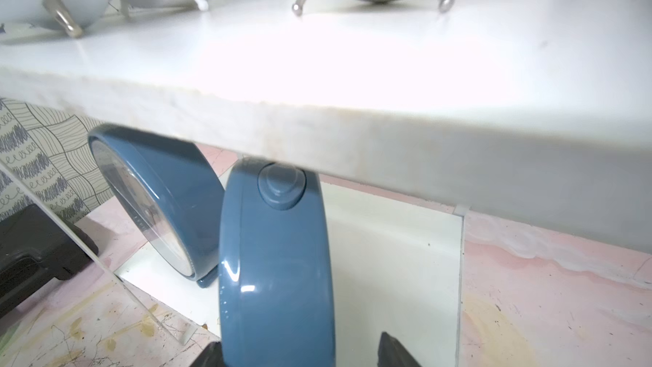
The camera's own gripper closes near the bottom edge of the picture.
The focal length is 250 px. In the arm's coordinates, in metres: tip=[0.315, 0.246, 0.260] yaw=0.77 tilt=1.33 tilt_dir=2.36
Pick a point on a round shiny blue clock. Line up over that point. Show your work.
Round shiny blue clock: at (279, 286)
Spot straight below the gripper: (300, 352)
Gap right in the image: about -0.005 m
Gap up in the image: about 0.005 m
Image right, in the arm's axes = (cos(yaw), sin(yaw)) = (cos(0.77), sin(0.77)) = (0.718, 0.696)
Image up, in the arm's axes = (-sin(yaw), cos(yaw)) = (-0.696, 0.718)
Move = gap right * image right + gap up * image up = -0.005 * (0.718, 0.696) + 0.005 * (-0.696, 0.718) = (-0.007, 0.000) m
New position = tip + move = (0.315, 0.246) + (-0.007, 0.000) = (0.308, 0.246) m
Length of the move = sqrt((-0.007)^2 + 0.000^2) = 0.007 m
Lined up before the move (within 0.02 m)? 0.007 < 0.02, so yes
